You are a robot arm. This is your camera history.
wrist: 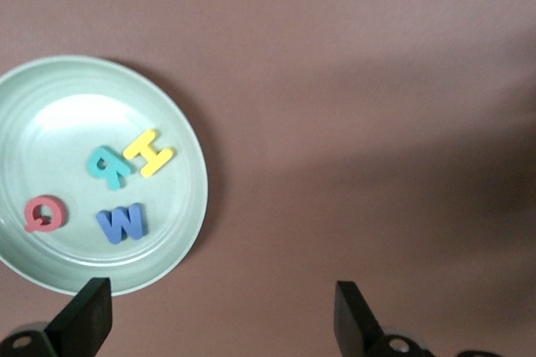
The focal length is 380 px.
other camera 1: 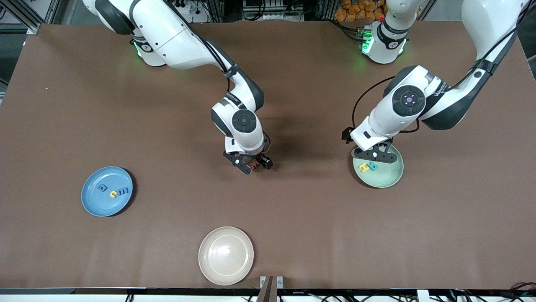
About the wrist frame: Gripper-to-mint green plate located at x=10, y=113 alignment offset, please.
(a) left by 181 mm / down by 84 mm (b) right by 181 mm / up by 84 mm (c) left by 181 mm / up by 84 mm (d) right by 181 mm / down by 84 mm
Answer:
(c)
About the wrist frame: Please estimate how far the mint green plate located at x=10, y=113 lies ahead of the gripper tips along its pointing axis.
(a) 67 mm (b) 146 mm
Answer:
(b)
